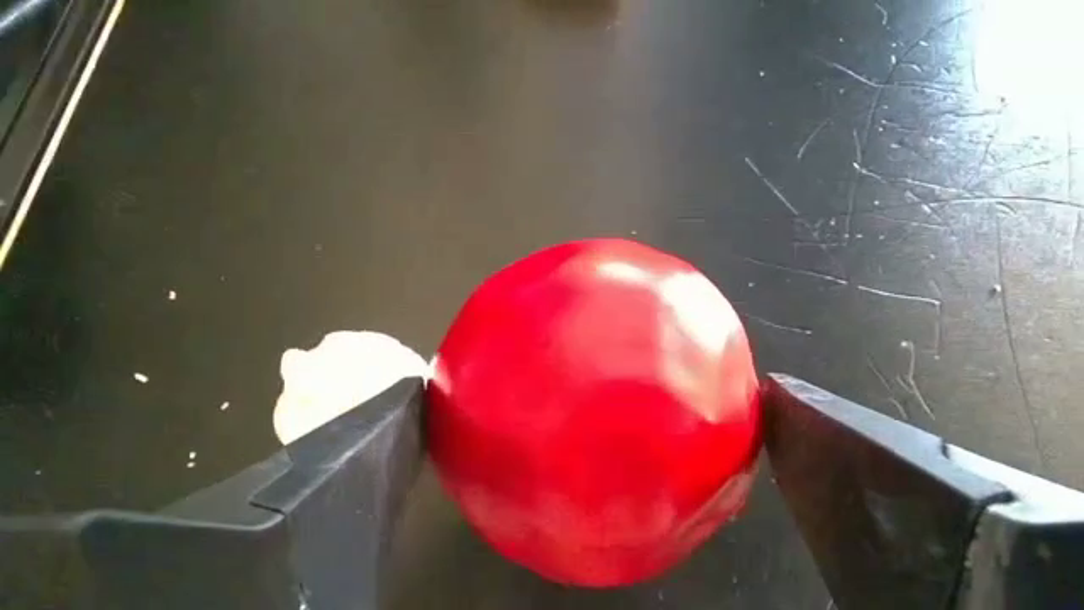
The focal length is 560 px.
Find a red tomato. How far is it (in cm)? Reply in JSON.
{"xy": [593, 407], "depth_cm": 8.7}
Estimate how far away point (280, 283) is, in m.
0.15
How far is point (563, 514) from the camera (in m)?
0.09
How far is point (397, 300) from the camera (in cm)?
15.3
